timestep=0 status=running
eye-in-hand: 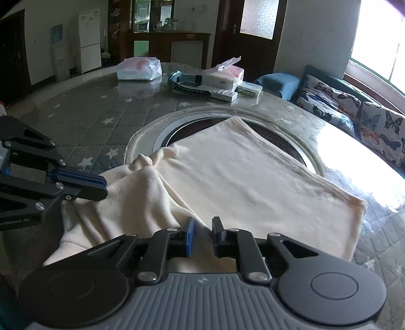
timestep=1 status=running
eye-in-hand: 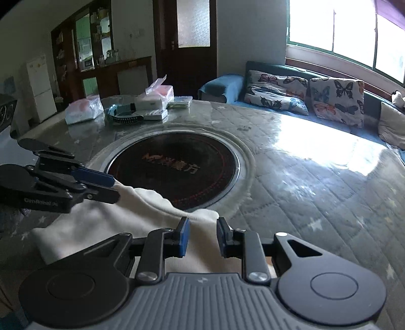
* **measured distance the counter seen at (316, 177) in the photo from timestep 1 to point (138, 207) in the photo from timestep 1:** 0.28 m
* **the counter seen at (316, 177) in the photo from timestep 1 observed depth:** 0.28 m
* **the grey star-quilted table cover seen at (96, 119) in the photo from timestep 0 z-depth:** 0.32 m
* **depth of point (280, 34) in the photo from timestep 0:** 1.47 m
